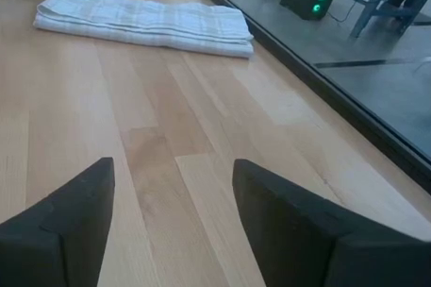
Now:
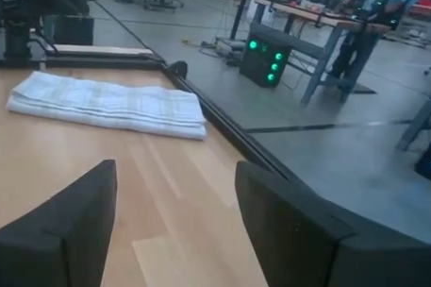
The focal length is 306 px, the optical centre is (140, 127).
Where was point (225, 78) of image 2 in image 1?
[264, 11]
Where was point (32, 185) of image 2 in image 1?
[65, 100]
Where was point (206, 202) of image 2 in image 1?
[255, 121]
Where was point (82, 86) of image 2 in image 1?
[114, 2]
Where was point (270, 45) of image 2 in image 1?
out of view
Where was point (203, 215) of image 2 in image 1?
[252, 134]
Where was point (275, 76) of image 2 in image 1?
[322, 7]
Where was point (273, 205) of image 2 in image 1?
on the gripper
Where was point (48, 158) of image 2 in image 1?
[81, 74]
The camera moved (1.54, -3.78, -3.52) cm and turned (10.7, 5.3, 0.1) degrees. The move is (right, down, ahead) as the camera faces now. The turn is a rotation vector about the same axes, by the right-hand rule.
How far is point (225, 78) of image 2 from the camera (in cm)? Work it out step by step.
Same point in image 1: (264, 11)
Lens distortion: small
With the camera's turn undone = (264, 11) rotated by (-10.7, -5.3, -0.1) degrees = (227, 75)
Shift in y = 75 − 78 = -3 px, too small to triangulate
Depth by eye ≈ 341.7 cm
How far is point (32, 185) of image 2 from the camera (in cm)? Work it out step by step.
Same point in image 1: (65, 100)
Lens distortion: small
With the camera's turn undone = (65, 100) rotated by (-10.7, -5.3, -0.1) degrees = (34, 158)
Shift in y = 158 − 185 = -27 px
Pixels from centre = 158 − 127 = 31 px
Depth = (focal length × move down − pixels from centre × move ahead) / shift = (306 × (-3.78) − 31 × (-3.52)) / (-27) = (-1156.68 − (-109.12)) / (-27) = -1047.56 / (-27) = 38.8 cm
